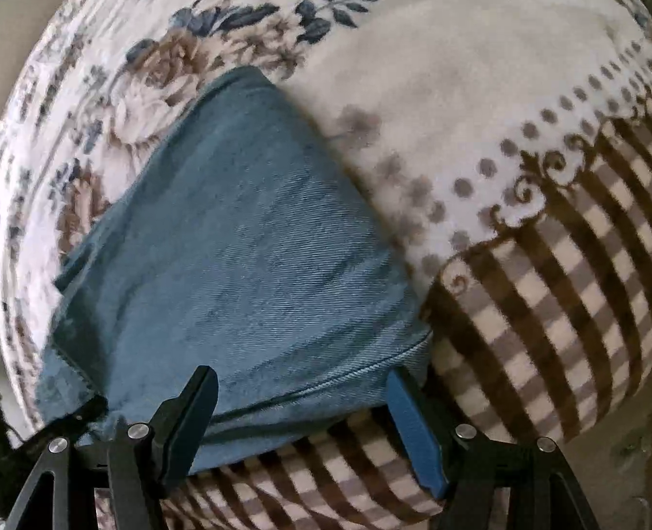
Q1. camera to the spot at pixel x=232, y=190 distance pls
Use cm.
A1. roughly 13.7 cm

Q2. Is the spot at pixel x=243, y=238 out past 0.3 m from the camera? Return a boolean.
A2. false

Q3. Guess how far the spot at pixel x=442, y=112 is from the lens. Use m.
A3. roughly 0.121 m

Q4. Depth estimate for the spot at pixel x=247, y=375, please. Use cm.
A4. roughly 13.0 cm

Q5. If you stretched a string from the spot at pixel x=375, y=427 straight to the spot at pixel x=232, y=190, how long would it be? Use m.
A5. roughly 0.135 m

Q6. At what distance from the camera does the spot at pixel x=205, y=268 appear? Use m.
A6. roughly 0.143 m

